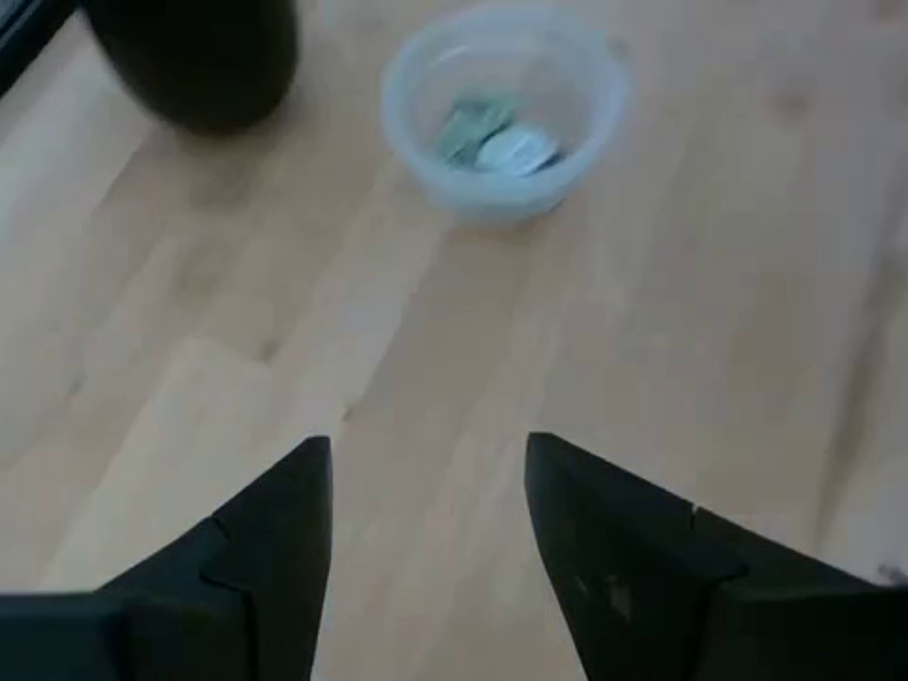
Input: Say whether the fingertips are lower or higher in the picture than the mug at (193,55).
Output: Lower.
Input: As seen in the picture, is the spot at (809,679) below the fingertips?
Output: Yes.
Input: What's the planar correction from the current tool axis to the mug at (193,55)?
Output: Left 9.2 centimetres; up 8.6 centimetres.
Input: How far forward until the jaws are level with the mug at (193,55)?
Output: 21.4 centimetres.
